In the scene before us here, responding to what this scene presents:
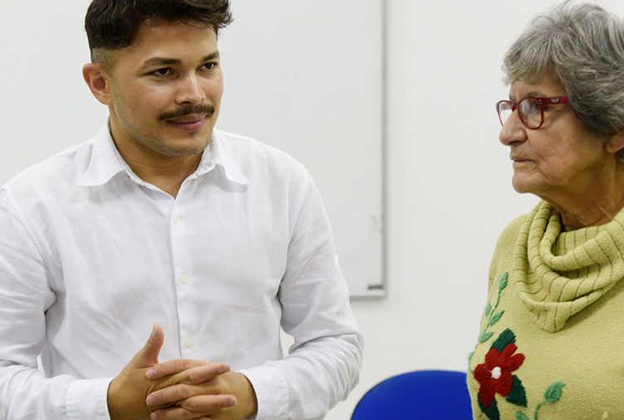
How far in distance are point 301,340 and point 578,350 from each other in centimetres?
63

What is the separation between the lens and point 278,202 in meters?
1.62

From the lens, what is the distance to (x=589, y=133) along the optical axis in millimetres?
1331

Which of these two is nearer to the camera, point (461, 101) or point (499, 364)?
point (499, 364)

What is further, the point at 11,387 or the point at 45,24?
the point at 45,24

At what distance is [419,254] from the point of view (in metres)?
2.96

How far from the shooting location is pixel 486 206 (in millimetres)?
2985

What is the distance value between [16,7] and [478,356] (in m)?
2.19

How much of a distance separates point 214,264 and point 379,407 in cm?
86

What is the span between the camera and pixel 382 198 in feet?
9.48

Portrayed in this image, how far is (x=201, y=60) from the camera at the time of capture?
58.8 inches

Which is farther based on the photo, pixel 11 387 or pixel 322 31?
pixel 322 31

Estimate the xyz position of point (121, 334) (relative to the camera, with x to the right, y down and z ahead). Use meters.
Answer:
(-0.41, 0.27, 1.48)

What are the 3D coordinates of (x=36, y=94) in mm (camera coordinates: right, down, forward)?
(-1080, -452, 2697)

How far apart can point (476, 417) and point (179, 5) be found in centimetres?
109

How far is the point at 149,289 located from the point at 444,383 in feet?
3.56

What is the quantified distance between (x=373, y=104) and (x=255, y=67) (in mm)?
507

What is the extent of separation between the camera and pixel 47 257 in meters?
1.46

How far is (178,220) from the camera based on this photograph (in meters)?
1.54

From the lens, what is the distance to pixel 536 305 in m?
1.37

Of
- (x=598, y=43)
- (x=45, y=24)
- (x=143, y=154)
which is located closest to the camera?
(x=598, y=43)

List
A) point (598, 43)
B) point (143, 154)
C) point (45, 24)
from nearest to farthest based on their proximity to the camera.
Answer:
point (598, 43) < point (143, 154) < point (45, 24)

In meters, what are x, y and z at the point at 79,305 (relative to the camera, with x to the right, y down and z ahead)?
(-0.49, 0.20, 1.46)
